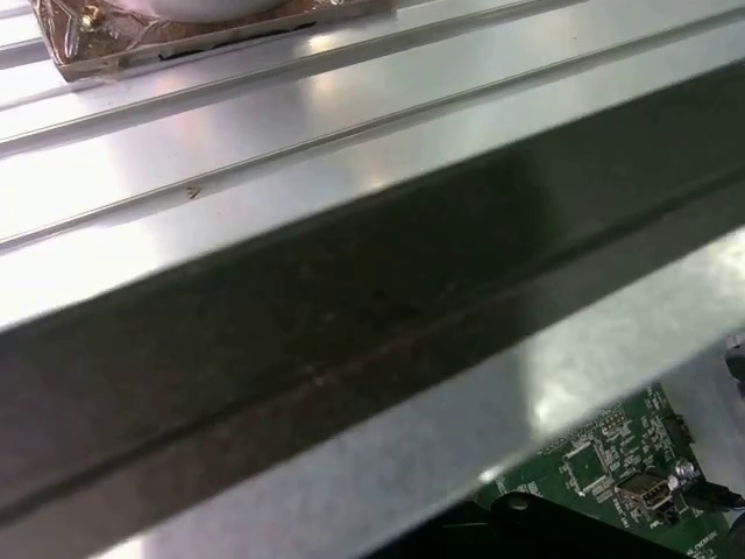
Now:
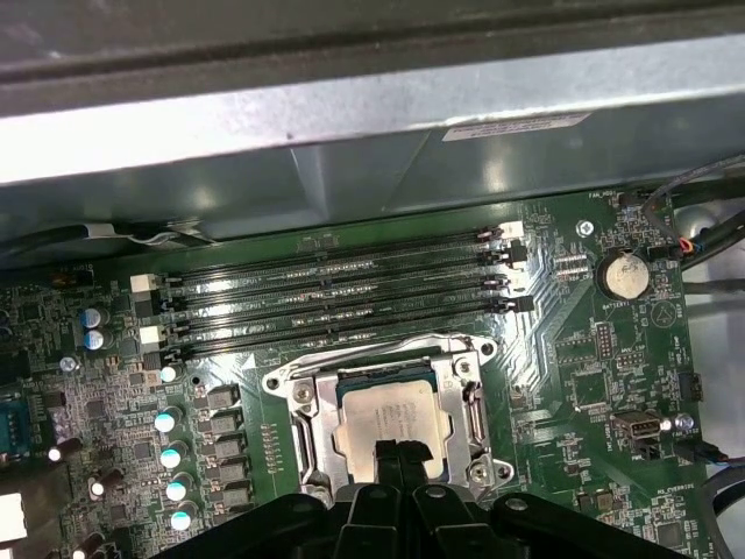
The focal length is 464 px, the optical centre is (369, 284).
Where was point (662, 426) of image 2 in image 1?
[671, 486]
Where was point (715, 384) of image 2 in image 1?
[693, 414]
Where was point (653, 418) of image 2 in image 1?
[659, 480]
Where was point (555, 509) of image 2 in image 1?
on the gripper
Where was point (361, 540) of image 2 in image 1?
on the gripper
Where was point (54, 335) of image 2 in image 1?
out of view
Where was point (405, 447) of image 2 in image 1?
out of view
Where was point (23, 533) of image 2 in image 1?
out of view
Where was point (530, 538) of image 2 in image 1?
on the gripper
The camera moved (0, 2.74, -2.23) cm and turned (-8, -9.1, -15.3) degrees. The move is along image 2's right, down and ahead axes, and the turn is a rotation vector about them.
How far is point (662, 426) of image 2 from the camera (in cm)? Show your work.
Match in image 1: (671, 486)
Lens distortion: small
Corrected for the turn = (671, 486) rotated by (8, 9.1, 15.3) degrees = (701, 515)
Disparity in y = 515 − 426 = 89 px
Pixels from centre = 515 − 284 = 231 px
Depth = (focal length × move down − pixels from centre × move ahead) ÷ disparity = (464 × 2.74 − 231 × (-2.23)) ÷ 89 = (1271.36 − (-515.13)) ÷ 89 = 1786.49 ÷ 89 = 20.1 cm
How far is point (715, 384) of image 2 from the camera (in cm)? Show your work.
Match in image 1: (693, 414)
Lens distortion: small
Corrected for the turn = (693, 414) rotated by (8, 9.1, 15.3) degrees = (754, 455)
Disparity in y = 455 − 384 = 71 px
Pixels from centre = 455 − 284 = 171 px
Depth = (focal length × move down − pixels from centre × move ahead) ÷ disparity = (464 × 2.74 − 171 × (-2.23)) ÷ 71 = (1271.36 − (-381.33)) ÷ 71 = 1652.69 ÷ 71 = 23.3 cm
